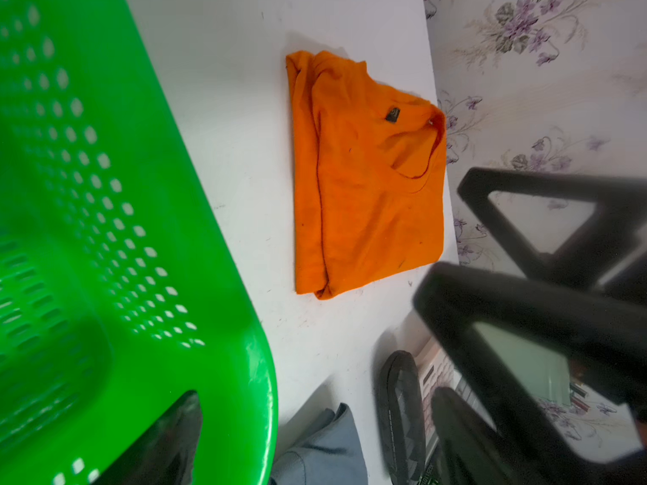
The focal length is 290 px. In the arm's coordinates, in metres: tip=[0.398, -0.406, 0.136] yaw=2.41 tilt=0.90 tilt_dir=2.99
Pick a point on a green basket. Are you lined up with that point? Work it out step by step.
Green basket: pixel (86, 311)
Where the gripper would land if lowered vertically: (281, 380)
Error right in the image: about -0.045 m
Error up in the image: about 0.016 m
Image right, in the arm's axes = (cos(yaw), sin(yaw)) = (cos(2.41), sin(2.41)) = (-0.744, 0.668)
Image up, in the arm's axes = (-sin(yaw), cos(yaw)) = (-0.668, -0.744)
Move = error right * image right + error up * image up = -0.045 * (-0.744, 0.668) + 0.016 * (-0.668, -0.744) = (0.023, -0.042) m
Goal = tip + move = (0.398, -0.406) + (0.023, -0.042) = (0.421, -0.448) m
Length of the move = sqrt(0.023^2 + (-0.042)^2) = 0.048 m
Lined up (within 0.02 m)? 0.048 >= 0.02, so no
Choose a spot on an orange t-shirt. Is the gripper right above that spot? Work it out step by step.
Orange t-shirt: pixel (369, 132)
Where the gripper would land if lowered vertically: (281, 380)
Error right in the image: about 0.184 m
Error up in the image: about 0.149 m
Image right, in the arm's axes = (cos(yaw), sin(yaw)) = (cos(2.41), sin(2.41)) = (-0.744, 0.668)
Image up, in the arm's axes = (-sin(yaw), cos(yaw)) = (-0.668, -0.744)
Move = error right * image right + error up * image up = 0.184 * (-0.744, 0.668) + 0.149 * (-0.668, -0.744) = (-0.236, 0.012) m
Goal = tip + move = (0.398, -0.406) + (-0.236, 0.012) = (0.162, -0.394) m
Length of the move = sqrt((-0.236)^2 + 0.012^2) = 0.236 m
Lined up (within 0.02 m)? 0.236 >= 0.02, so no
